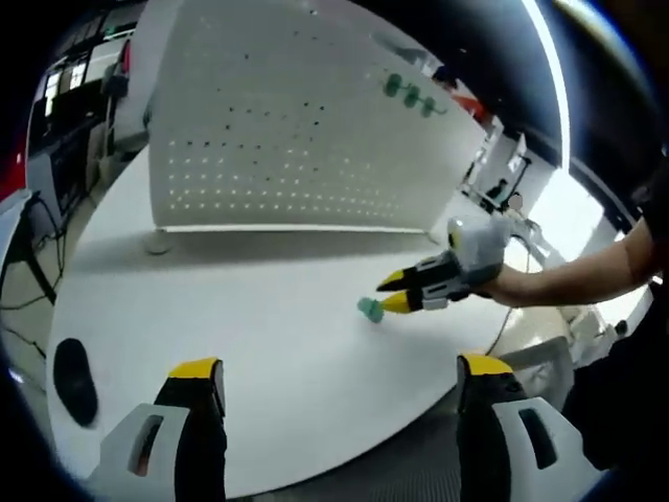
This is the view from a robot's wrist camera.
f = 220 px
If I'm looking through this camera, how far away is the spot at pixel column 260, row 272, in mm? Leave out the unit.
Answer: 316
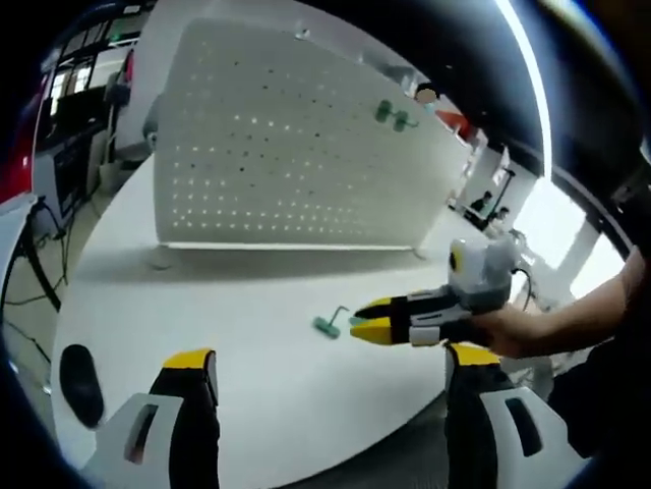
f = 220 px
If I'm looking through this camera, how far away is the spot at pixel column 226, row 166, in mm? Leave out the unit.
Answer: 277
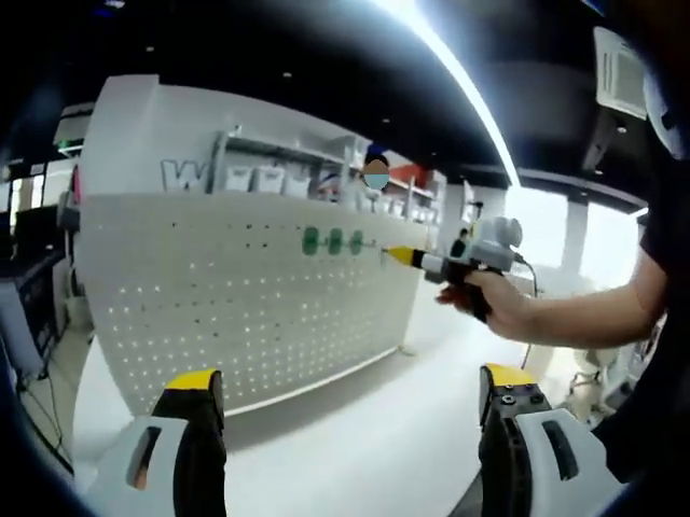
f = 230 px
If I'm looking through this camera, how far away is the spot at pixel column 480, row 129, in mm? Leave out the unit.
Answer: 2703
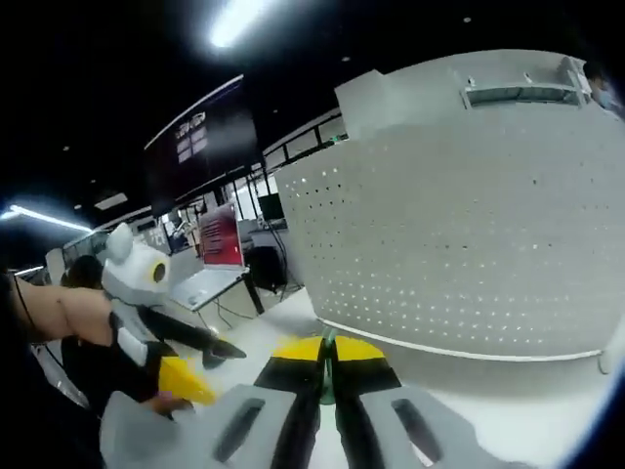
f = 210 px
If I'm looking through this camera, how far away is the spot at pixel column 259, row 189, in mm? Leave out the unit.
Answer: 5740
